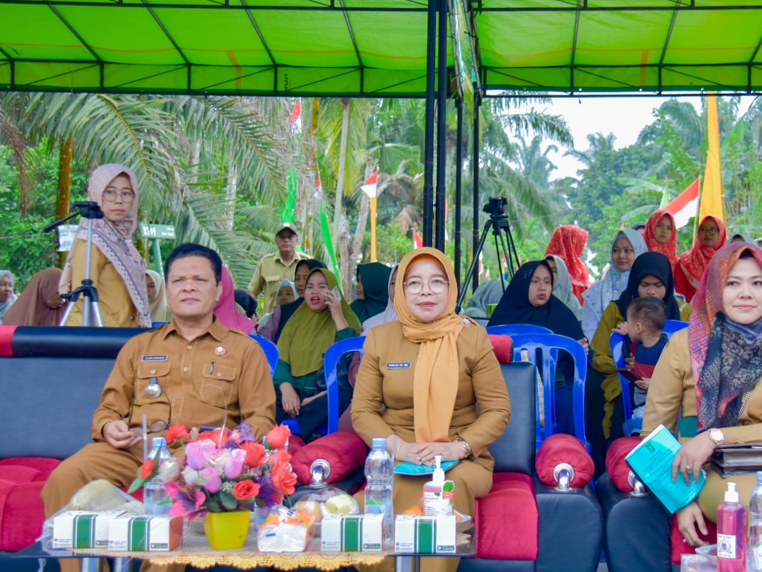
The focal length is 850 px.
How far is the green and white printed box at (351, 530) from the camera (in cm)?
243.8
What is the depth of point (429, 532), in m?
2.420
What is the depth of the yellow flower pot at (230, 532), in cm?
243.6
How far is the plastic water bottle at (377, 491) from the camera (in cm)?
271.1
